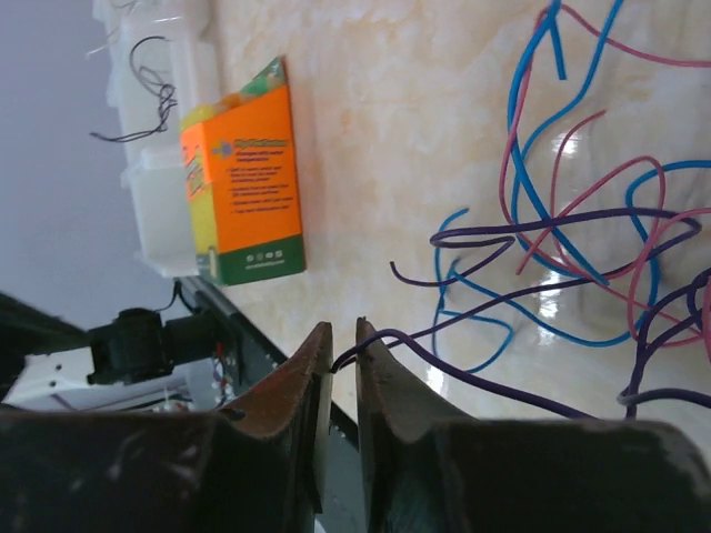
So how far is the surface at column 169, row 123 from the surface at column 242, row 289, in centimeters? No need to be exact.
23
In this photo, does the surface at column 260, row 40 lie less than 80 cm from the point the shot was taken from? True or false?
True
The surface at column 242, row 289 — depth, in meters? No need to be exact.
0.49
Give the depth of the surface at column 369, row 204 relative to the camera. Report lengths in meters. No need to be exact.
0.26
